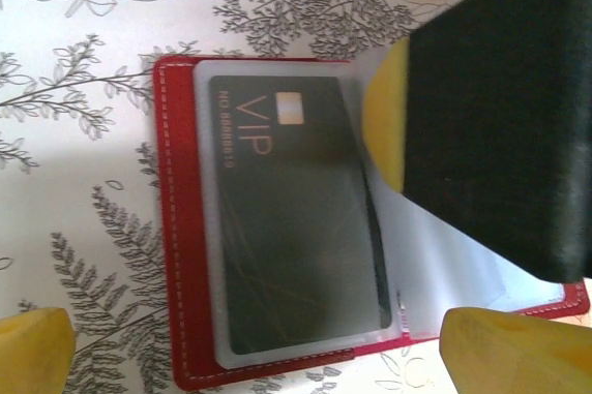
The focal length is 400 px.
Depth estimate for the pocketed card, please. Give it in cm. No need to be exact.
Answer:
13
Depth estimate for the card holder at pixel column 424, row 279, please. Give it in cm. No need to be exact.
Answer:
14
Depth estimate for the red cover, please. Give it in cm. No need to be exact.
Answer:
12
